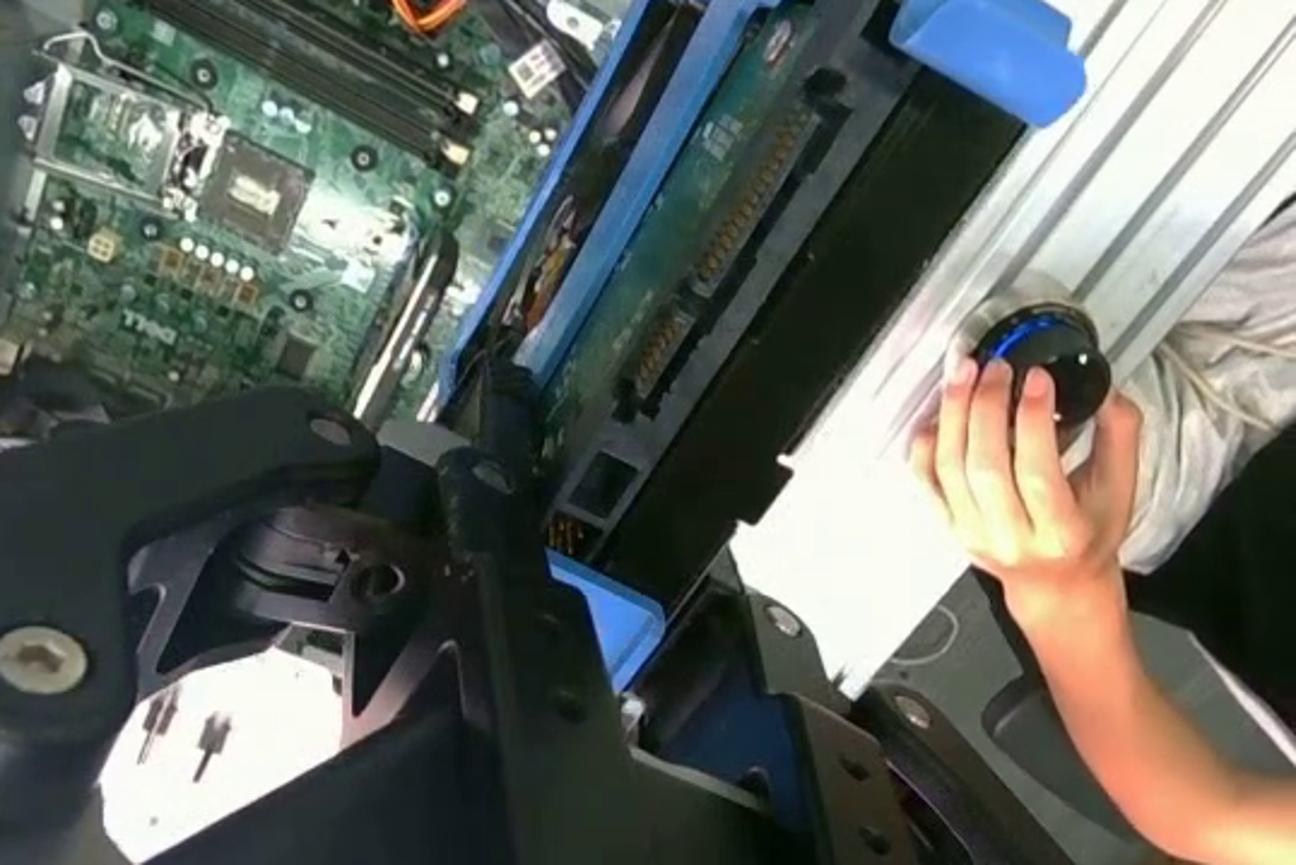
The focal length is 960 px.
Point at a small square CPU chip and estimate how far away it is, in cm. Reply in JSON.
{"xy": [254, 193], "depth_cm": 43.3}
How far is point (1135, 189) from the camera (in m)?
0.462
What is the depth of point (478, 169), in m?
0.430
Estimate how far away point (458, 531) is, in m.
0.104
